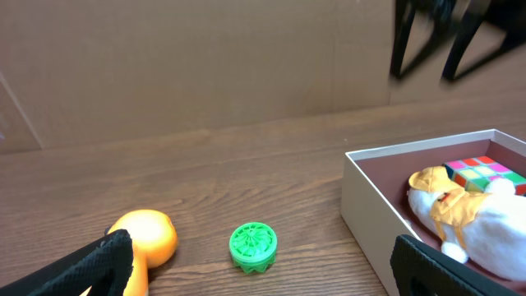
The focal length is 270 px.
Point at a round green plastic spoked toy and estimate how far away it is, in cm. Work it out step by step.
Pixel: (252, 238)
Opposite edges: (253, 222), (253, 270)
Span in pixels = 270 - 222 = 48 px
True span ~ 5.3 cm
Depth = focal length * true span / span in pixels = 270 * 5.3 / 48 = 29.8 cm
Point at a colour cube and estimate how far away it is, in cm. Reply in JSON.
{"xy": [472, 172], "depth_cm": 30.1}
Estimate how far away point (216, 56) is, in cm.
53.9
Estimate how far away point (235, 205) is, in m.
0.376
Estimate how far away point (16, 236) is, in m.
0.360
